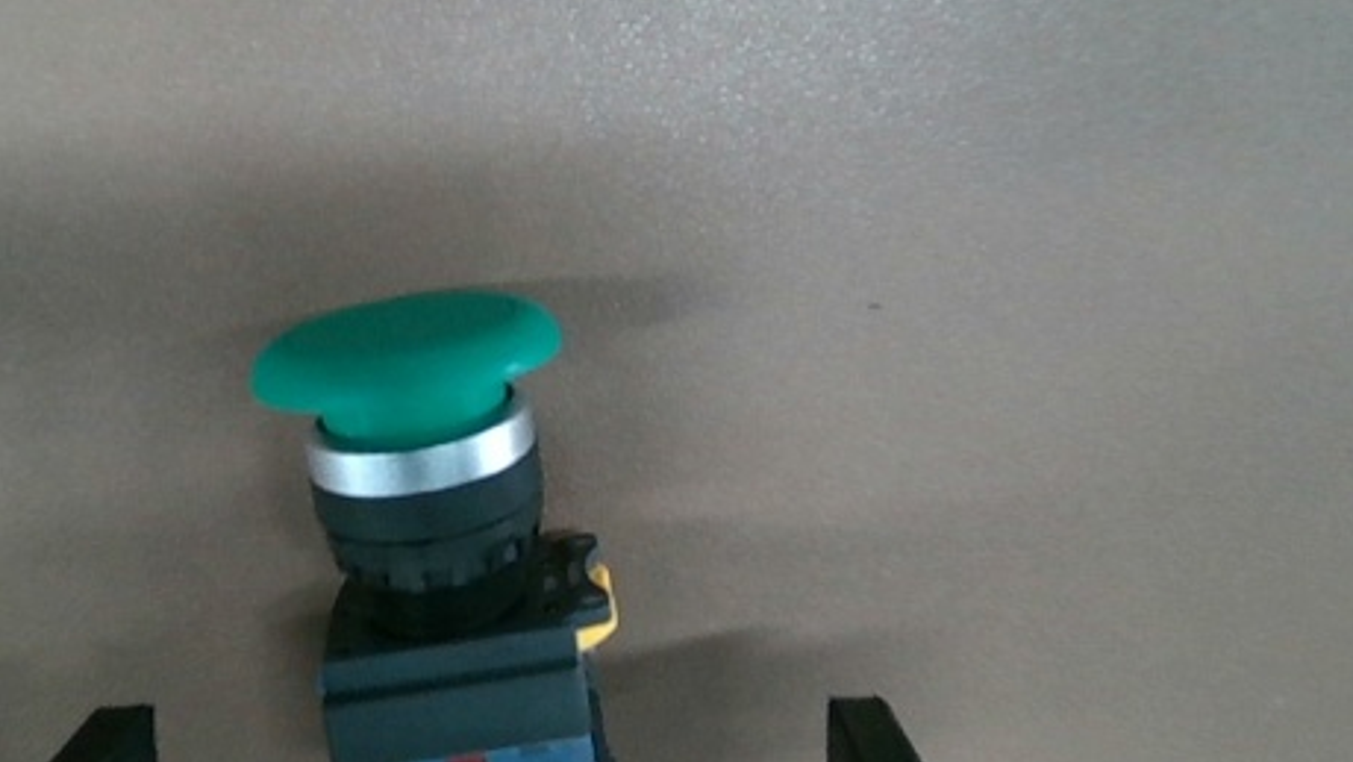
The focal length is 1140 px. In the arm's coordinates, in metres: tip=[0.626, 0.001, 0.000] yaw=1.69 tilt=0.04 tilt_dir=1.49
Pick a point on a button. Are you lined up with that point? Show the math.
Button: pixel (448, 601)
Where the gripper would land: (493, 722)
Offset right in the picture ≈ -0.005 m
Offset up in the picture ≈ 0.026 m
Picture right, in the arm's axes = (cos(yaw), sin(yaw)) = (cos(1.69), sin(1.69)) = (-0.119, 0.993)
Picture up, in the arm's axes = (-sin(yaw), cos(yaw)) = (-0.993, -0.119)
Move = offset right × picture right + offset up × picture up = -0.005 × (-0.119, 0.993) + 0.026 × (-0.993, -0.119) = (-0.025, -0.008) m
Goal = tip + move = (0.626, 0.001) + (-0.025, -0.008) = (0.601, -0.007) m
Distance to move = √((-0.025)² + (-0.008)²) = 0.026 m
Lined up (within 0.02 m)? 0.026 ≥ 0.02, so no
